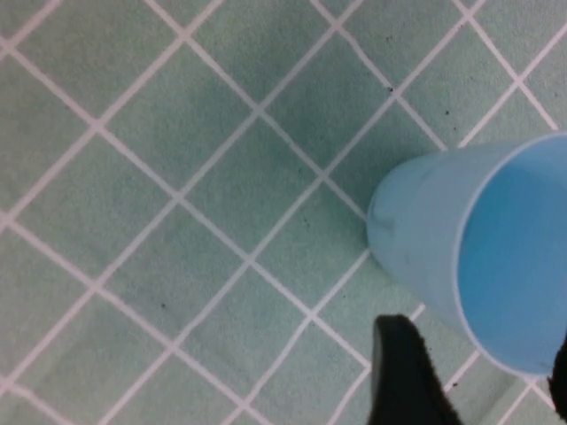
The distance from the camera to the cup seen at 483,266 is 23.3 cm.
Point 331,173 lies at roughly 23.1 cm from the camera.
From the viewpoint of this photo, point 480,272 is 23.2 cm away.
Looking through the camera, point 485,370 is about 26.7 cm away.
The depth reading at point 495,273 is 22.6 cm.
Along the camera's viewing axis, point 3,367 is 20.6 cm out.
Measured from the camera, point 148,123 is 20.9 cm away.
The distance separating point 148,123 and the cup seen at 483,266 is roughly 15.1 cm.
